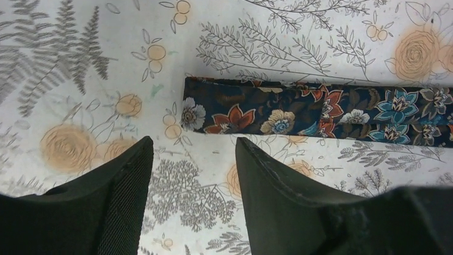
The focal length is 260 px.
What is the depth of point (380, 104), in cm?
20.7
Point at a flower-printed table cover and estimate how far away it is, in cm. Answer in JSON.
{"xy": [74, 40], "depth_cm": 18.1}
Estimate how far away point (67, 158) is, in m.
0.20
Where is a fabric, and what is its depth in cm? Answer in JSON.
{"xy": [389, 114], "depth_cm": 21.1}
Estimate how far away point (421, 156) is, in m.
0.24
